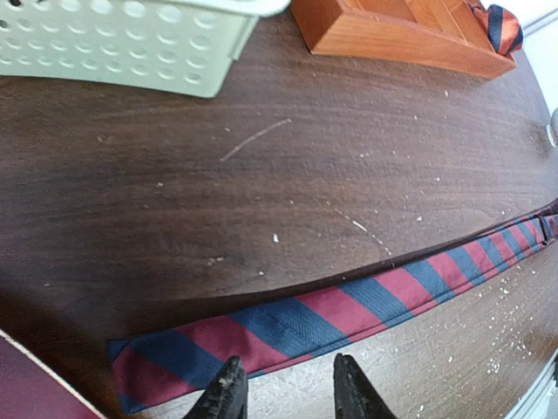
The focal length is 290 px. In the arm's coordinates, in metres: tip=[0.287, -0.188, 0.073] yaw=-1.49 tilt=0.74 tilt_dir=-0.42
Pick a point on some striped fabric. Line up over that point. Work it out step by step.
Striped fabric: pixel (158, 367)
Spot straight below the gripper: (246, 336)
Gap right in the image ≈ -0.046 m
Gap up in the image ≈ -0.015 m
Image right, in the arm's axes = (cos(yaw), sin(yaw)) = (cos(-1.49), sin(-1.49)) = (0.081, -0.997)
Image up, in the arm's axes = (-sin(yaw), cos(yaw)) = (0.997, 0.081)
Move = gap right × image right + gap up × image up = -0.046 × (0.081, -0.997) + (-0.015) × (0.997, 0.081) = (-0.019, 0.045) m
Goal = tip + move = (0.287, -0.188) + (-0.019, 0.045) = (0.268, -0.143) m
Distance to move = √((-0.019)² + 0.045²) = 0.049 m
Lined up before the move (within 0.02 m)? 0.049 ≥ 0.02, so no
